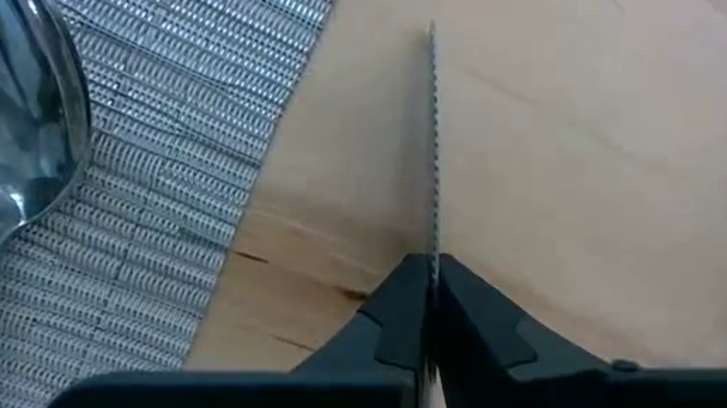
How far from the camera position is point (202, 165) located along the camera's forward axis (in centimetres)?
10.0

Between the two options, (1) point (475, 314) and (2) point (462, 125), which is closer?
(1) point (475, 314)

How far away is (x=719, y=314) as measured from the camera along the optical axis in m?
0.120

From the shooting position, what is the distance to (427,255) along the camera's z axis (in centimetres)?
10.7

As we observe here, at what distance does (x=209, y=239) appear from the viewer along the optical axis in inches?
4.03

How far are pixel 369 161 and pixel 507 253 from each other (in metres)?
0.041

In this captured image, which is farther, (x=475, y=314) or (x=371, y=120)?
(x=371, y=120)

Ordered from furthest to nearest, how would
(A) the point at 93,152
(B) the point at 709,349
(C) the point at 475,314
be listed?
(B) the point at 709,349
(A) the point at 93,152
(C) the point at 475,314

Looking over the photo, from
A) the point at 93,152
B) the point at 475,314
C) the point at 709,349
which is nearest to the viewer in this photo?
the point at 475,314

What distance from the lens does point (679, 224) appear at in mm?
114

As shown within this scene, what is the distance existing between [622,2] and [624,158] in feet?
0.122

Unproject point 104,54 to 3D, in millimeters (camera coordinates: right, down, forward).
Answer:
(-51, -30, 94)

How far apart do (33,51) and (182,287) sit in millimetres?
54

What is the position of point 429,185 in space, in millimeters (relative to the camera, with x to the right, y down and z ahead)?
(15, -4, 106)

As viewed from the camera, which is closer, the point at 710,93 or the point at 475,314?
the point at 475,314

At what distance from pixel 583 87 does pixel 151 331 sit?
115 mm

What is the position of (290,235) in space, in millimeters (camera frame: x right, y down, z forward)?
(-16, 7, 104)

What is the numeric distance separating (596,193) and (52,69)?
0.399ft

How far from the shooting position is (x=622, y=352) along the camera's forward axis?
118mm

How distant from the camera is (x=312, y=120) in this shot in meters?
0.101

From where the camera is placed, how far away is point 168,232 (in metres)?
0.101

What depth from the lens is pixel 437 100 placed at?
4.04 inches

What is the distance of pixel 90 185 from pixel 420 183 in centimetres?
7.0
